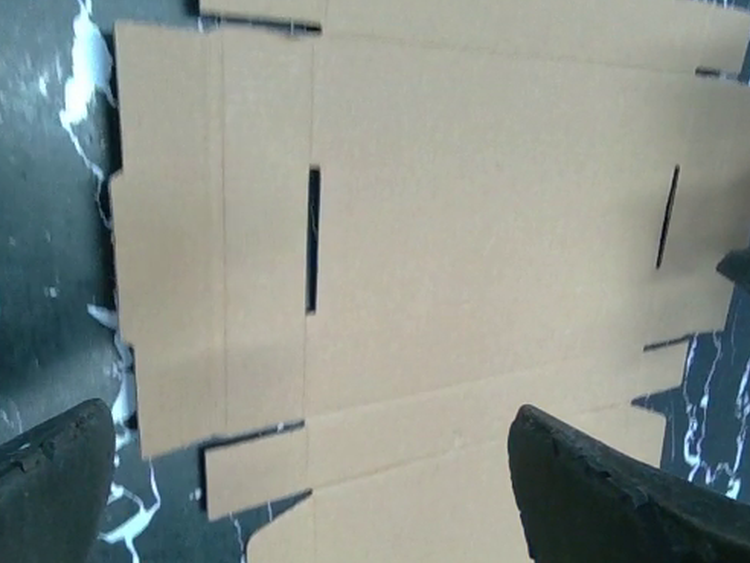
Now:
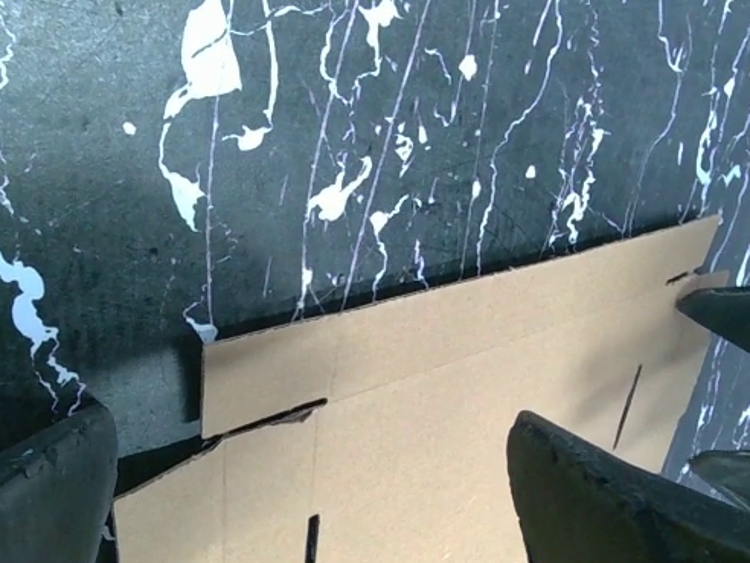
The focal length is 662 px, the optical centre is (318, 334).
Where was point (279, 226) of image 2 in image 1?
out of view
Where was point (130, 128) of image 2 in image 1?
out of view
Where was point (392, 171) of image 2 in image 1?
out of view
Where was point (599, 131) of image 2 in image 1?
out of view
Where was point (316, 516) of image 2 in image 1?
[317, 170]
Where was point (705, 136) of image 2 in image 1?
out of view
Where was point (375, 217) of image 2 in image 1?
out of view
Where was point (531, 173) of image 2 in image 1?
out of view
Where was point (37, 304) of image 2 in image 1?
out of view
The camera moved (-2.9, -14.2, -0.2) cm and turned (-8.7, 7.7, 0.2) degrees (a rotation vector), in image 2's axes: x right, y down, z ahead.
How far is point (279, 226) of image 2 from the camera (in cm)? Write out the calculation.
In image 1: out of view, so can't triangulate
Depth by eye ≈ 16.1 cm
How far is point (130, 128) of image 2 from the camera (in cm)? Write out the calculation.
In image 1: out of view, so can't triangulate
Depth by eye ≈ 13.0 cm
